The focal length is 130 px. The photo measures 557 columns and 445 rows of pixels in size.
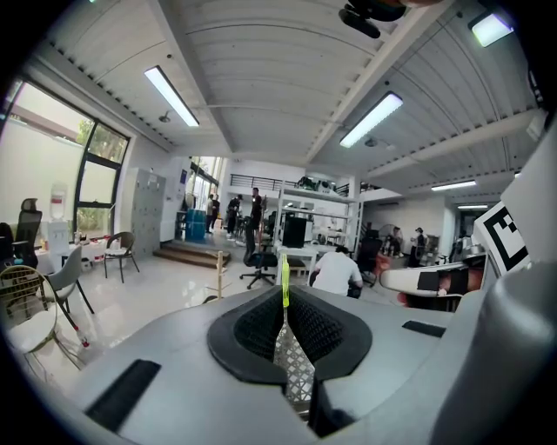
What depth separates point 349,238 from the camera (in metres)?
3.280

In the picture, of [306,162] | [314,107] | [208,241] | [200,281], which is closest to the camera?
[314,107]

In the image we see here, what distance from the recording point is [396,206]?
4.682 meters

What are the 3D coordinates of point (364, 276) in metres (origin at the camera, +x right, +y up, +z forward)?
(2.040, -1.365, 2.808)

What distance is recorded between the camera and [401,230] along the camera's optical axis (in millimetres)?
4420

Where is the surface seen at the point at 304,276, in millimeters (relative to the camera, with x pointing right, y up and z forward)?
(487, -1195, 2704)

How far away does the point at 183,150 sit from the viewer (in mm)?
2824

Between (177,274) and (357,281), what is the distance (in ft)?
9.360

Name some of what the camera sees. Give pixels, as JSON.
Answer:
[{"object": "shaft", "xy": [285, 282]}]

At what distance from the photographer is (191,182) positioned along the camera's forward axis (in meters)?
4.487

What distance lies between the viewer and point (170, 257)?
7.722 feet

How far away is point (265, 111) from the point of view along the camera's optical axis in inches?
68.60

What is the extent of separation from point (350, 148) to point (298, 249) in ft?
7.770

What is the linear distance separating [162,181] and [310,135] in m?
3.422

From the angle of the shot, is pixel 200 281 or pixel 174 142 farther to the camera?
pixel 174 142

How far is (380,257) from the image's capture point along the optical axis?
258.9 centimetres

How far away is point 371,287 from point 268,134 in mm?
3866

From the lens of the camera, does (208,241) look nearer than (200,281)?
No
